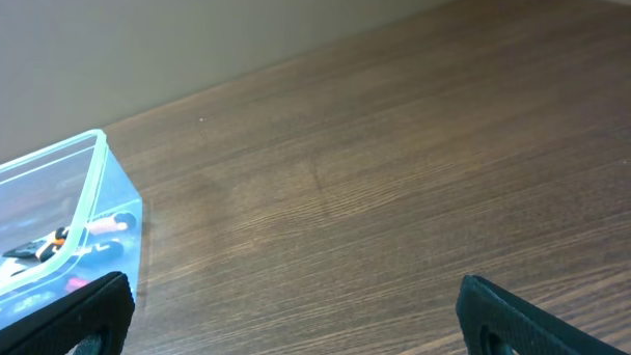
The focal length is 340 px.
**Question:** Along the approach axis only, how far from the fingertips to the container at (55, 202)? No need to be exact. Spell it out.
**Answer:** Twenty-five centimetres.

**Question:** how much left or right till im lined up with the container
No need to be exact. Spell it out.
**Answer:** Left twenty-seven centimetres.

